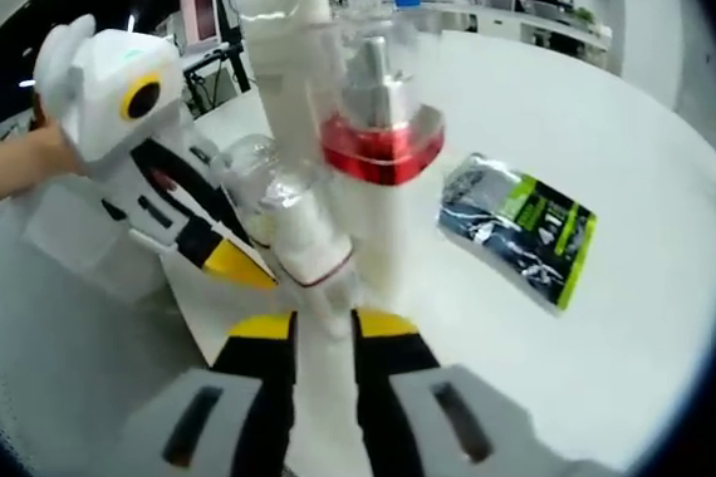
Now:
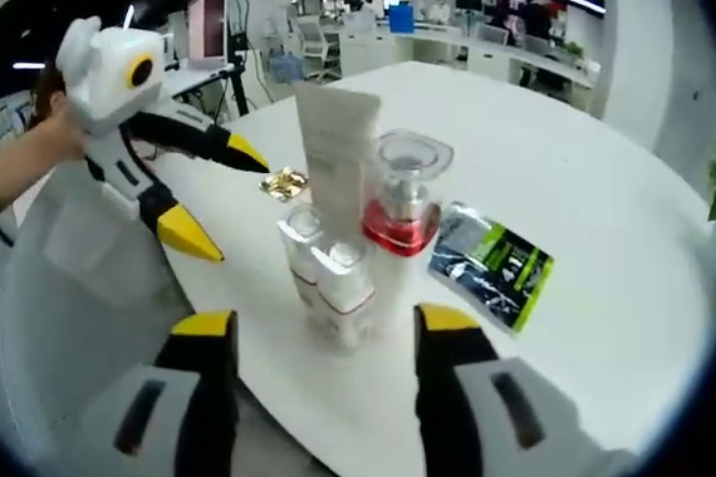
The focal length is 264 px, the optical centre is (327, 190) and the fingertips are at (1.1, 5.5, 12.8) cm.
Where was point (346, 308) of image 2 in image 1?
[308, 276]
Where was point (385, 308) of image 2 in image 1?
[380, 276]
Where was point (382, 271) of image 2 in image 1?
[358, 216]
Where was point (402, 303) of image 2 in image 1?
[404, 267]
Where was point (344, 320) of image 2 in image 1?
[315, 296]
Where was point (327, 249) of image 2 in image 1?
[266, 185]
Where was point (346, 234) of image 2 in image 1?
[295, 162]
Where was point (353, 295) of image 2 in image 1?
[314, 254]
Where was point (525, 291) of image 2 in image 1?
[568, 256]
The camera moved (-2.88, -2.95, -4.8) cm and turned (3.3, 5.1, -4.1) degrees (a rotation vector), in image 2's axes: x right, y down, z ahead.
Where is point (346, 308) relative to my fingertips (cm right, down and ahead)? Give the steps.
Match in image 1: (308, 276)
Lens distortion: small
Without the rotation = (308, 276) rotated by (-3.3, -5.1, 4.1) degrees = (277, 292)
Shift in x = 277 - 346 = -69 px
Pixels from centre = 277 - 327 = -50 px
Depth = (focal length × move right - pixels from centre × move ahead) / shift = (264 × (-2.88) - (-50) × (-4.8)) / (-69) = (-760.32 - 240) / (-69) = -1000.32 / (-69) = 14.5 cm
Right of the camera ≈ 1.1 cm
Down from the camera ≈ 6.9 cm
From the fingertips = (right, down, depth) - fingertips = (1.1, 6.9, 14.5) - (1.1, 5.5, 12.8) = (0.0, 1.4, 1.7) cm
Between the fingers? no
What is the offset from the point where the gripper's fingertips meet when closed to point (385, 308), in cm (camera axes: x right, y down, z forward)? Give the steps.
Match in image 1: (380, 276)
Lens distortion: too large to triangulate
Estimated depth ≈ 16.4 cm
Right of the camera ≈ 3.9 cm
Down from the camera ≈ 8.0 cm
From the fingertips = (right, down, depth) - fingertips = (3.9, 8.0, 16.4) - (1.1, 5.5, 12.8) = (2.8, 2.5, 3.6) cm
Between the fingers? no
